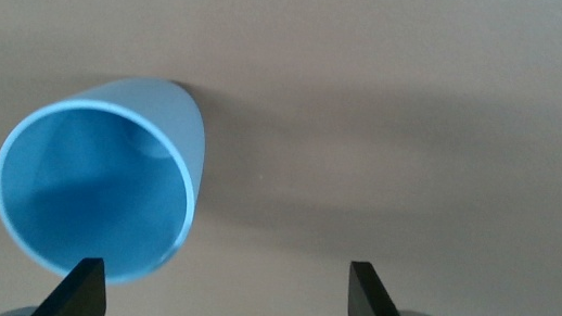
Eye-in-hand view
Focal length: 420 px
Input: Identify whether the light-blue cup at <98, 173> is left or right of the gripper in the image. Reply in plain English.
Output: For the light-blue cup at <98, 173>, it's left.
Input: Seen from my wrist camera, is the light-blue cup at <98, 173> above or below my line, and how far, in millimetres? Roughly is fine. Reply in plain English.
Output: 21 mm up in the wrist view.
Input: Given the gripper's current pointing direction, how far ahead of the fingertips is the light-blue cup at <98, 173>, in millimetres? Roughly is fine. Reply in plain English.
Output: 74 mm ahead.
